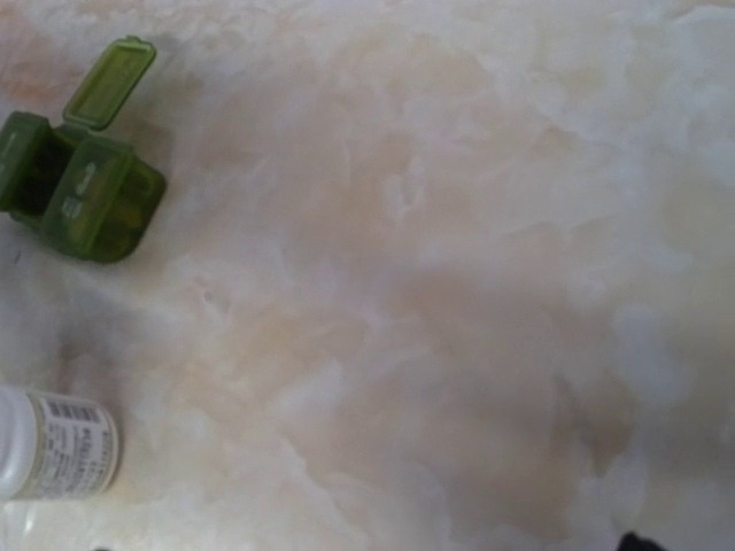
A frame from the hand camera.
- Which is closer to the camera if you compare pixel (132, 192) and pixel (396, 256)?
- pixel (396, 256)
- If I drew a straight line from pixel (396, 256) to pixel (423, 170), how long would it be, in inches?
- approx. 1.1 inches
- In this picture, how far from the camera is pixel (400, 315), in inches?
- approx. 6.2 inches
- Checking: how far is pixel (520, 164) from my camera right now, in inches?
- approx. 6.2 inches
- How far from the camera would you say pixel (90, 257) is, in inches?
- approx. 7.3 inches
- Along the viewing direction, how far away is pixel (423, 170), in inches?
- approx. 6.6 inches
- Please tell me the depth of pixel (304, 284) as seen from the camera. (in inches)
- approx. 6.7 inches
